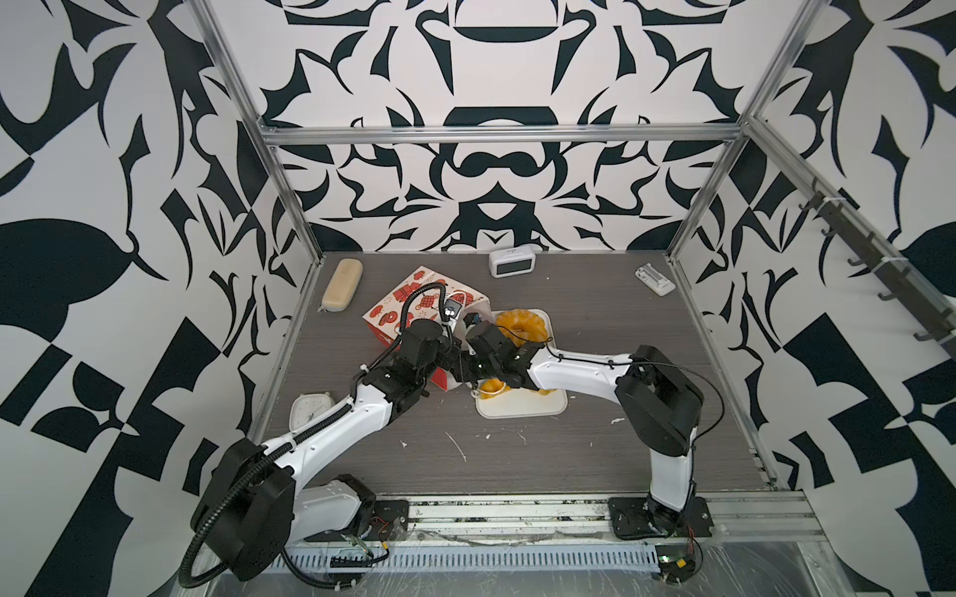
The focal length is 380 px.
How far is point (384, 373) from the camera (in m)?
0.621
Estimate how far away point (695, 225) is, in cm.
116.0
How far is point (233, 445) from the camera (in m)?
0.435
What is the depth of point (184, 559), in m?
0.358
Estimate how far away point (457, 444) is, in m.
0.850
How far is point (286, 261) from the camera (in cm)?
108.9
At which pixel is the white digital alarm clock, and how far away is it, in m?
(521, 261), 1.128 m
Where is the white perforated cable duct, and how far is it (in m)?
(412, 556), 0.715 m
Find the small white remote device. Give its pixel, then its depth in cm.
(658, 282), 113.5 cm
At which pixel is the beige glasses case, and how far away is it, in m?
(344, 282), 1.108 m
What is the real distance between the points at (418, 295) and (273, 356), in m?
0.665
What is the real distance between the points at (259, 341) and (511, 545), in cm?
75.4
